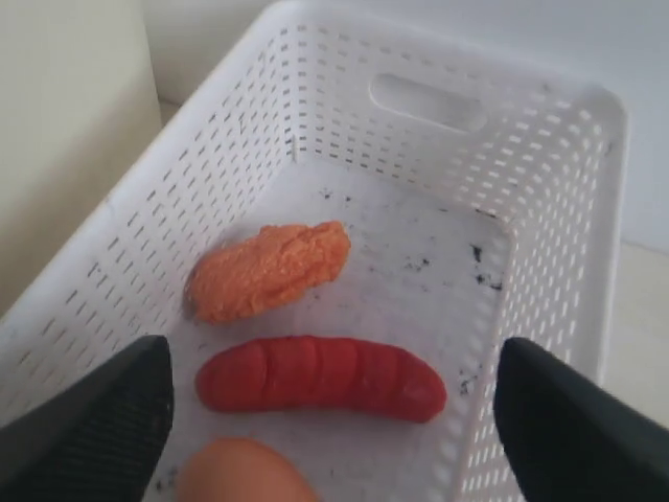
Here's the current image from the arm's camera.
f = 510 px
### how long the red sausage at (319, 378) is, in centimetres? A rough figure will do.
9 cm

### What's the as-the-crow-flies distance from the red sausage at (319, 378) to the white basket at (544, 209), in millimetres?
123 mm

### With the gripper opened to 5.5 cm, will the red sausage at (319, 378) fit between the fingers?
yes

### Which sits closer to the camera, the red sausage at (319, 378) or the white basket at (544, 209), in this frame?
the red sausage

